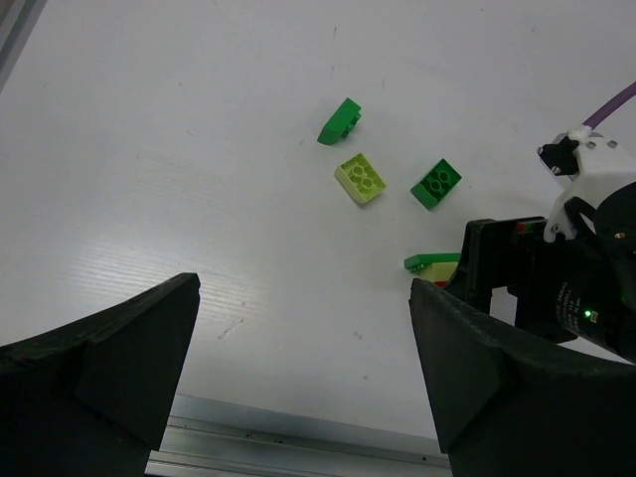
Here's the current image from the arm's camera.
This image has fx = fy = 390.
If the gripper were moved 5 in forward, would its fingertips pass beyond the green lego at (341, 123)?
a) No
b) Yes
a

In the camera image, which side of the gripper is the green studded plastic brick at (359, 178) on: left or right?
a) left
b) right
b

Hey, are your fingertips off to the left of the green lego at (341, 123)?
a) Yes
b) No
a

